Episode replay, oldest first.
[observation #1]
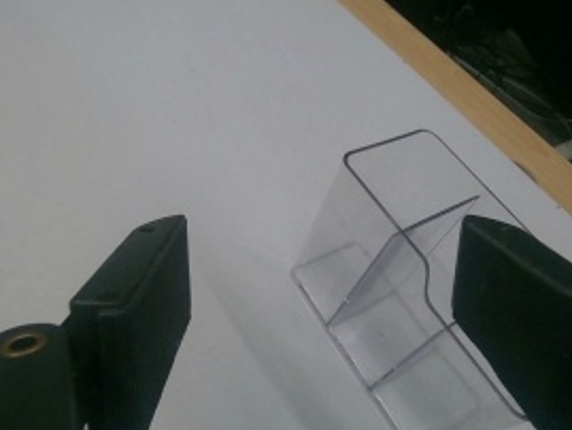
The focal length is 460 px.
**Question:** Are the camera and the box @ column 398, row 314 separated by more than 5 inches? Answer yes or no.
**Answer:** Yes

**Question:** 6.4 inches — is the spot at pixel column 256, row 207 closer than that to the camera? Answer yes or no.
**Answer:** No

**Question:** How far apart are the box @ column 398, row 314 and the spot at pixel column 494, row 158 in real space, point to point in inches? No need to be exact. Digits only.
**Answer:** 10

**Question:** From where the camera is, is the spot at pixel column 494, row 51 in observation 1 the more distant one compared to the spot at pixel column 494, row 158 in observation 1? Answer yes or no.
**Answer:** Yes

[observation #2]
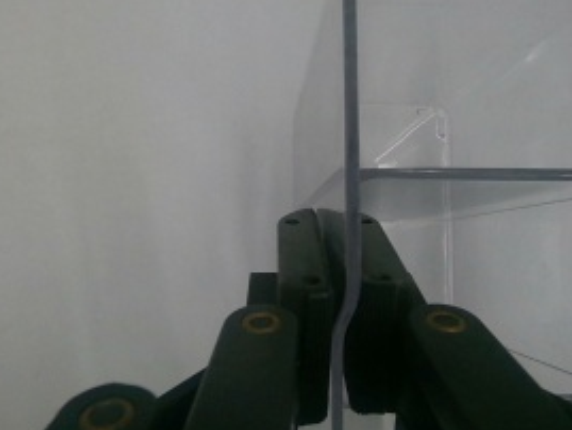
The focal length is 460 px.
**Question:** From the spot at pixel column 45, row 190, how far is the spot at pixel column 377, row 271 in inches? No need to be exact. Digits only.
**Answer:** 6

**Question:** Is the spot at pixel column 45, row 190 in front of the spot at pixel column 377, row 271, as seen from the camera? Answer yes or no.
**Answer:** No

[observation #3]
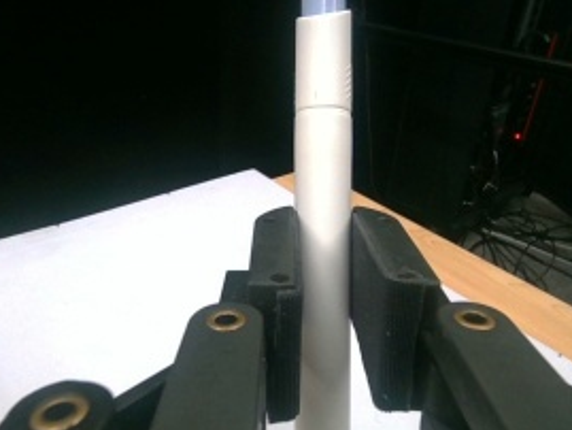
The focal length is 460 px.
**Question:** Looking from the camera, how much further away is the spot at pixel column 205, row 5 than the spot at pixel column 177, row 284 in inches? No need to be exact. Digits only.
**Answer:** 12

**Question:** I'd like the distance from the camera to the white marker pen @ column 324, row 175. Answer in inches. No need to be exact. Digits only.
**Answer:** 3

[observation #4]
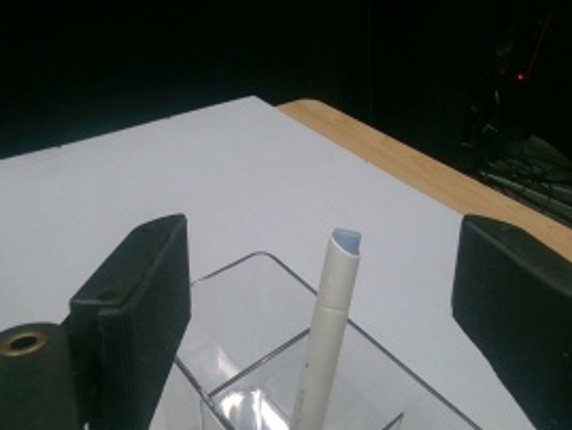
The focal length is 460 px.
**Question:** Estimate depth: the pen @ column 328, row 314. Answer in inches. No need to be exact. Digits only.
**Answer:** 7

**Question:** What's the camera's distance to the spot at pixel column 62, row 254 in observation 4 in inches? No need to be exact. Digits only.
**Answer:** 13

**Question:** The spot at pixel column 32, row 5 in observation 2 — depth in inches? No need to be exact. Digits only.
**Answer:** 7

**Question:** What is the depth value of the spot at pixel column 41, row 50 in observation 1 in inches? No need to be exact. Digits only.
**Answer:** 14

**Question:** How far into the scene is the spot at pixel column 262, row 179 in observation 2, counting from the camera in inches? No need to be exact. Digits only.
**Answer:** 8

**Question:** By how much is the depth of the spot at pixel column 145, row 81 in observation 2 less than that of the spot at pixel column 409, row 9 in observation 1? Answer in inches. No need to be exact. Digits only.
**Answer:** 60

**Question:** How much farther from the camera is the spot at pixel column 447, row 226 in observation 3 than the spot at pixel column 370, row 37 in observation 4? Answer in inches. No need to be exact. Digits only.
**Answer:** 11

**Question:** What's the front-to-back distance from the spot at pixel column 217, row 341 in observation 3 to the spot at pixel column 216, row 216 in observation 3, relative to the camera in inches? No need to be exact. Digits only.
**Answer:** 18

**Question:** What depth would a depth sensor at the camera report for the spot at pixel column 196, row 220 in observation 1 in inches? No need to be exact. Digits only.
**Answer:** 11

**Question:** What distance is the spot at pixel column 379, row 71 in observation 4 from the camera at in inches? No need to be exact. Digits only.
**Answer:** 61

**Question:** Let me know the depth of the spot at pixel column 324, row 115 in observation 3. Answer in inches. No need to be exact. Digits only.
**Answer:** 3

